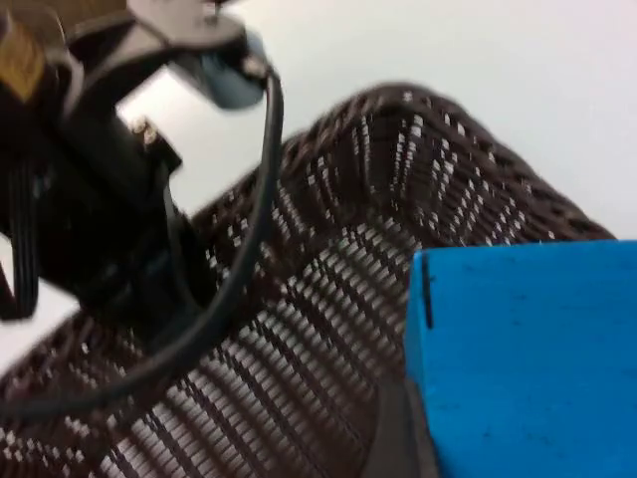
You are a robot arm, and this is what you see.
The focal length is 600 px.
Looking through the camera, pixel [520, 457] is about 96 mm away.
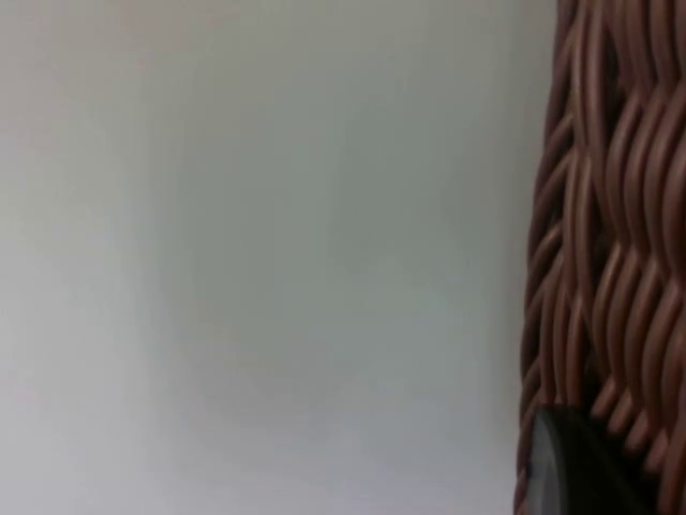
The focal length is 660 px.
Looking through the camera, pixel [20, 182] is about 223 mm away.
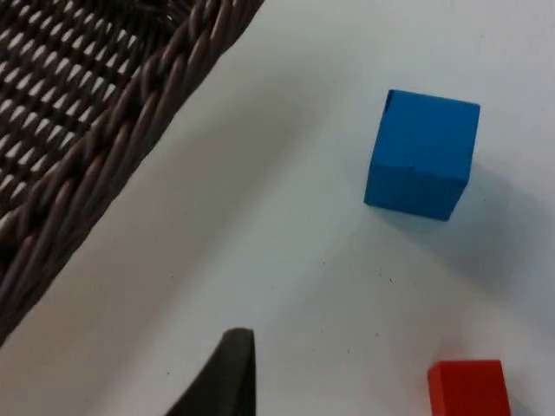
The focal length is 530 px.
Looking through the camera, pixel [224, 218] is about 322 mm away.
